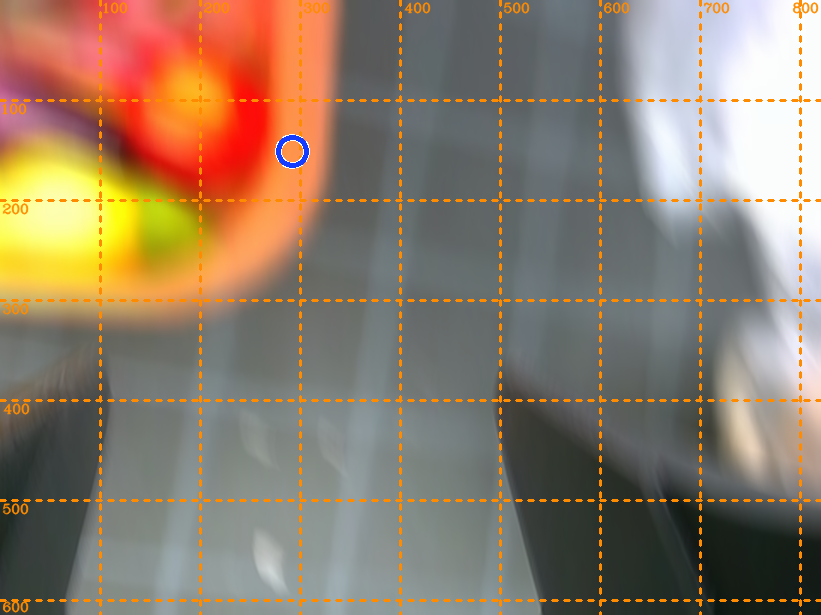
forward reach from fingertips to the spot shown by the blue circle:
0.151 m
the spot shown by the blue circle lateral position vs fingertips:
left 0.007 m
